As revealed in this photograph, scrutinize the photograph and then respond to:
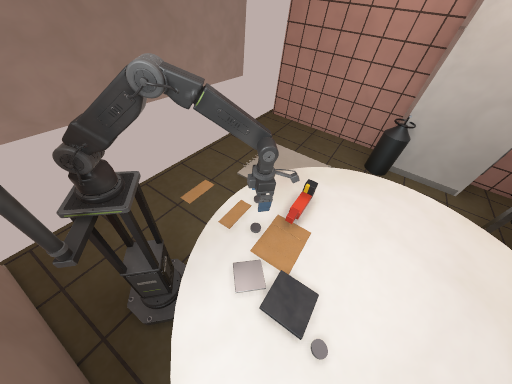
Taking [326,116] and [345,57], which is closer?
[345,57]

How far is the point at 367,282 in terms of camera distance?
69.4 cm

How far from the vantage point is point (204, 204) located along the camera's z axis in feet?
6.035

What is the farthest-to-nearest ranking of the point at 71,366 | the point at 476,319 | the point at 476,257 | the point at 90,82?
the point at 90,82, the point at 71,366, the point at 476,257, the point at 476,319

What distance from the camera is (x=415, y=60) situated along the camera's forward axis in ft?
7.195

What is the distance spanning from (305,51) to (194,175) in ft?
7.541

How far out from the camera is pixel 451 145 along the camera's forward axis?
2084 millimetres

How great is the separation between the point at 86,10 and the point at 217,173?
7.848 ft

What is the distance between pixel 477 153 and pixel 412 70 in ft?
3.696

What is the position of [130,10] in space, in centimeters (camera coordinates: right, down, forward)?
(-163.7, -236.7, 256.8)

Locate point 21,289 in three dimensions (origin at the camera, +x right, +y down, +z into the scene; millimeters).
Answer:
(-1425, 593, 1197)

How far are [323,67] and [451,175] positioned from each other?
2.049m

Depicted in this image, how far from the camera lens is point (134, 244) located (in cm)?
100.3

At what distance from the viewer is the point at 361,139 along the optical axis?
2.944 metres

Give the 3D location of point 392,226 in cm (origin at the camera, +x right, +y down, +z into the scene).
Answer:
(61.9, 15.6, 89.3)

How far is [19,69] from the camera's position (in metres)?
2.030

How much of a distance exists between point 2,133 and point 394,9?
14.396 ft

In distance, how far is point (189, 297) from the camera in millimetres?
603

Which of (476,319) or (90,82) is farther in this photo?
(90,82)

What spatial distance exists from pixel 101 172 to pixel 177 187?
140.3 centimetres

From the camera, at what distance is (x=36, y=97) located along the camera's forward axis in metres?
2.216

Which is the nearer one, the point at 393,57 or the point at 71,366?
the point at 71,366

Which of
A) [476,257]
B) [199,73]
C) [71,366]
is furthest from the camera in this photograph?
[199,73]
